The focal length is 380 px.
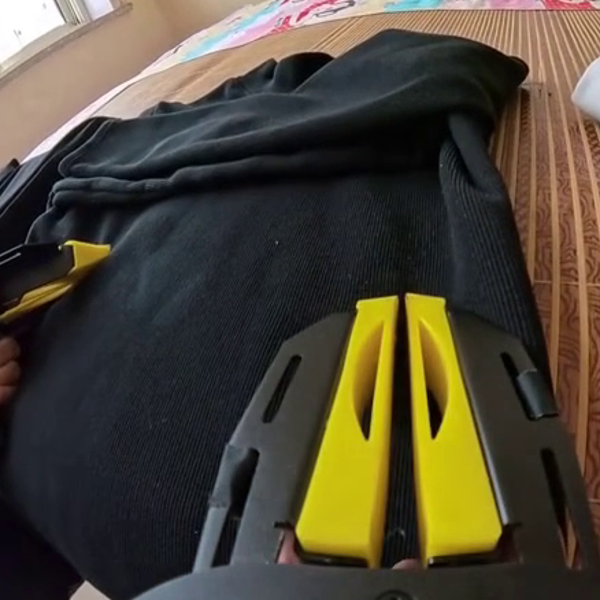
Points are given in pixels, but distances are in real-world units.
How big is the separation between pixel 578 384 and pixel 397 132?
0.22 meters

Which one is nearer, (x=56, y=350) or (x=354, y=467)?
(x=354, y=467)

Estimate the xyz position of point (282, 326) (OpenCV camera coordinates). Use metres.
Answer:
(-0.010, 0.015, 0.216)

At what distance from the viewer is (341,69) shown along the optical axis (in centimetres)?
35.9

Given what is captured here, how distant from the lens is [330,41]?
68.1cm

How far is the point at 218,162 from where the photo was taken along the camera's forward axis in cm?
35.8

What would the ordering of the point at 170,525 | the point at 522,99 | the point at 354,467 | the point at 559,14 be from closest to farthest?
1. the point at 354,467
2. the point at 170,525
3. the point at 522,99
4. the point at 559,14

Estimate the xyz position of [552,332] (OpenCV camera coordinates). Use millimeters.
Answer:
(120, 15, 157)

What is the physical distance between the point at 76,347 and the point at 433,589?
303 millimetres

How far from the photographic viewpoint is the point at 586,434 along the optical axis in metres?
0.12

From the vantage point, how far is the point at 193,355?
0.736 feet

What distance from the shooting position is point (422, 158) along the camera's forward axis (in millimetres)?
268

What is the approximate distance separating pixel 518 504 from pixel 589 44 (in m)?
0.67

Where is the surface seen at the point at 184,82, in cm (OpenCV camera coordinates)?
(-30.9, -53.0, 87.1)

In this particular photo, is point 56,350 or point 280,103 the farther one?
point 280,103

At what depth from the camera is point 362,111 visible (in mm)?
278

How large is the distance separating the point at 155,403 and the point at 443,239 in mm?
194

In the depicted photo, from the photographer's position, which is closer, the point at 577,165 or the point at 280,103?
the point at 577,165

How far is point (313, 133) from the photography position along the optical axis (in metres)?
0.30

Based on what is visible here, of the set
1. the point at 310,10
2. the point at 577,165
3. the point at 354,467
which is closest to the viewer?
the point at 354,467

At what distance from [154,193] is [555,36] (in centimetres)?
63.0

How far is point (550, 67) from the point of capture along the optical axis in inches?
14.20

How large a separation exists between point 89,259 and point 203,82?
60.9 centimetres
